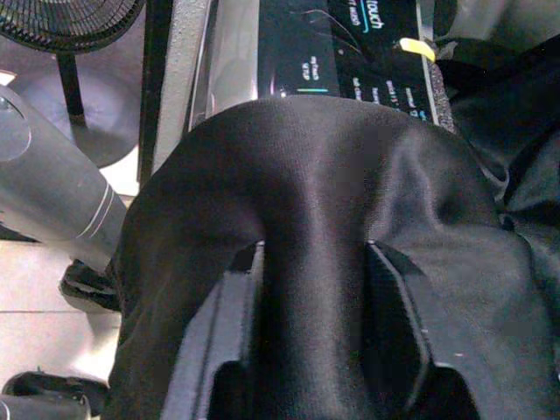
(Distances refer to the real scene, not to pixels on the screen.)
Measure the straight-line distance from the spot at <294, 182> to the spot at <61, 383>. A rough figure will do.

about 69 cm

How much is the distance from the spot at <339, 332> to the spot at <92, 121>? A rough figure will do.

about 102 cm

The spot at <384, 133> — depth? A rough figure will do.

about 13 cm

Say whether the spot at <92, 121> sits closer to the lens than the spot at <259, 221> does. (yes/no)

no

